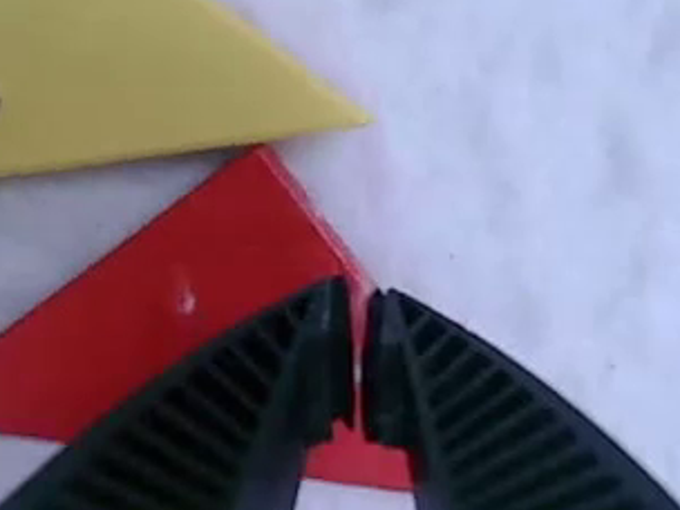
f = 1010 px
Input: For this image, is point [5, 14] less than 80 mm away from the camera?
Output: no
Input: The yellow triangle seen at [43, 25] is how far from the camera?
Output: 150 mm
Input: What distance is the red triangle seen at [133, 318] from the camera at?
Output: 156 mm
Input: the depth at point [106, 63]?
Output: 150 mm
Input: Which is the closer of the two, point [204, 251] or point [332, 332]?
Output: point [332, 332]
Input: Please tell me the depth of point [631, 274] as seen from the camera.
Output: 155 mm
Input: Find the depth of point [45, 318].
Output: 157 mm
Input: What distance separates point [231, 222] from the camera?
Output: 151 mm
